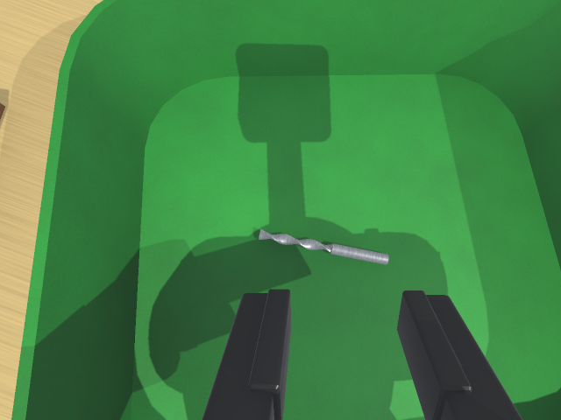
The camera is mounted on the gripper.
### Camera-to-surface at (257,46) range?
14.3 cm, roughly.

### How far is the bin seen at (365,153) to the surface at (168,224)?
Around 9.7 cm.

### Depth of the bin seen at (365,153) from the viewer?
It's 15.0 cm away.

